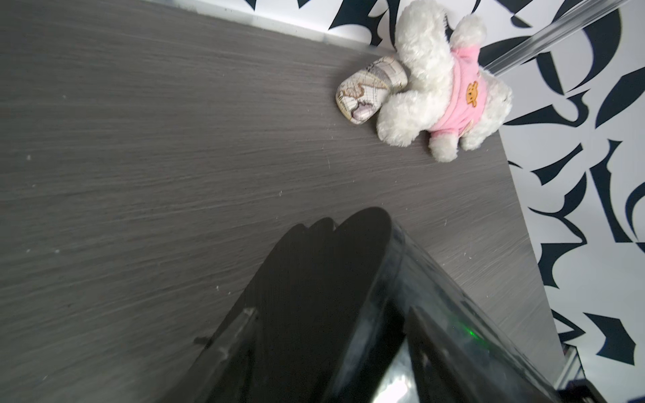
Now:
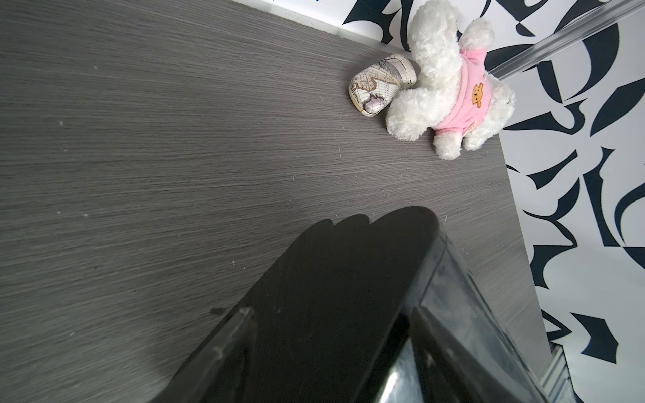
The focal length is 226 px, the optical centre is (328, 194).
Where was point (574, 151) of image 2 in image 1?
[579, 144]
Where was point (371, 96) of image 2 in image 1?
[359, 103]
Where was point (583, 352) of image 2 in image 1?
[598, 353]
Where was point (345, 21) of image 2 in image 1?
[330, 26]
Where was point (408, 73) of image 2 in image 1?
[398, 76]
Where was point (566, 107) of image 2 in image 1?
[569, 99]
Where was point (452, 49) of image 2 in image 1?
[441, 49]
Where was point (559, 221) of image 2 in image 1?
[567, 217]
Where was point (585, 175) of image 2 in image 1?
[591, 169]
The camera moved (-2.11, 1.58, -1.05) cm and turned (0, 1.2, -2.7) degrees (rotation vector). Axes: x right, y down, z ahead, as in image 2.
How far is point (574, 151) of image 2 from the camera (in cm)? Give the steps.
Same point in image 1: (579, 144)
Lens distortion: small
Corrected for the turn = (579, 144) rotated by (0, -1.2, 2.7) degrees = (571, 157)
Parallax in y = 157 − 151 = 6 px, too small to triangulate
Depth ≈ 56.3 cm
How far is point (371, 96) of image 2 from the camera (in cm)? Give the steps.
Same point in image 1: (359, 103)
Lens distortion: small
Corrected for the turn = (359, 103) rotated by (0, -1.2, 2.7) degrees = (358, 105)
Parallax in x = 358 − 371 = -13 px
Pixels from centre = 358 − 328 = 30 px
Depth = (focal length × move right − pixels from centre × move ahead) / parallax = (226 × (-2.11) − 30 × (-1.05)) / (-13) = (-476.86 − (-31.5)) / (-13) = -445.36 / (-13) = 34.3 cm
